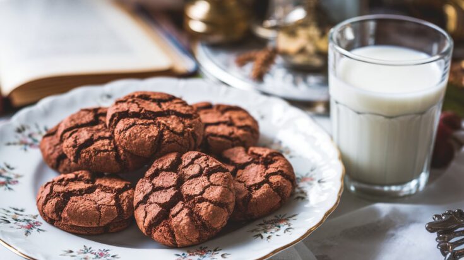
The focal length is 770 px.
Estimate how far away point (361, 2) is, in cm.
65.9
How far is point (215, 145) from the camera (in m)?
0.50
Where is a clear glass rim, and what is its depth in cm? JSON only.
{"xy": [391, 62], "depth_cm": 47.1}
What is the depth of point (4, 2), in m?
0.80
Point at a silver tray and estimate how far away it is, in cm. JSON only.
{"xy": [272, 80], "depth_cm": 66.3}
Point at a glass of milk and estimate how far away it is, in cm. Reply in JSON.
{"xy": [387, 100], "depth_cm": 48.5}
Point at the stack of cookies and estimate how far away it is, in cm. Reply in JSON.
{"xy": [177, 173], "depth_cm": 44.8}
